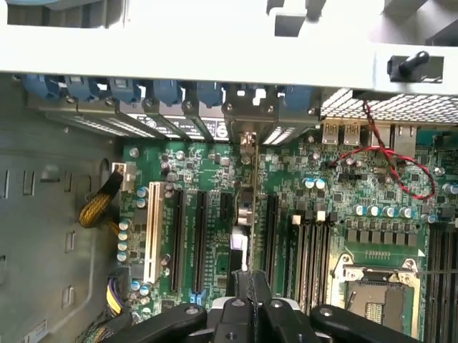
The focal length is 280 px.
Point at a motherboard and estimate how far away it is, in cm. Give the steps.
Position in the image: (336, 236)
Edge pixels: (120, 216), (441, 236)
Size in the image = sqrt((441 - 120)^2 + (236 - 216)^2) = 322 px
True size ≈ 28.3 cm
Depth = focal length * true size / size in the image = 280 * 28.3 / 322 = 24.6 cm
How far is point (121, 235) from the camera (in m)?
0.245
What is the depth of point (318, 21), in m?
0.263
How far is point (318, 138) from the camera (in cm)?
23.8
